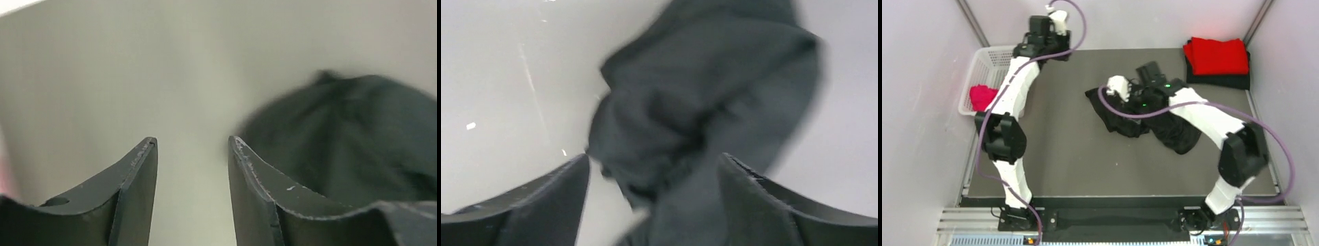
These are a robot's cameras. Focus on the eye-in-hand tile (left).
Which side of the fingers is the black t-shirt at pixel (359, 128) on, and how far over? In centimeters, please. right by 20 centimeters
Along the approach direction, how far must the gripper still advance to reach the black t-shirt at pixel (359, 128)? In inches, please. 5 inches
